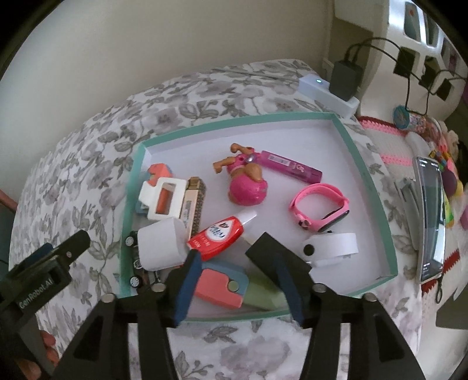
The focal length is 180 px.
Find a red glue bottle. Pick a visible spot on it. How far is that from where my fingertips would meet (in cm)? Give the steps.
Where the fingertips would meet: at (238, 256), depth: about 12.9 cm
Red glue bottle: at (210, 242), depth: about 15.4 cm
Forward = object depth - fingertip depth = 15.4 - 12.9 = 2.5 cm
Right of the fingertips: about -2.5 cm
Down from the fingertips: about -0.5 cm
Total distance = sqrt(forward^2 + right^2 + down^2) = sqrt(2.5^2 + (-2.5)^2 + (-0.5)^2) = 3.6 cm
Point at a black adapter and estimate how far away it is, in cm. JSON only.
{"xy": [347, 74], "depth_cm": 18.3}
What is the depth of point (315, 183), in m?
0.195
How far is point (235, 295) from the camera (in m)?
0.147
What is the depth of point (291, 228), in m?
0.184
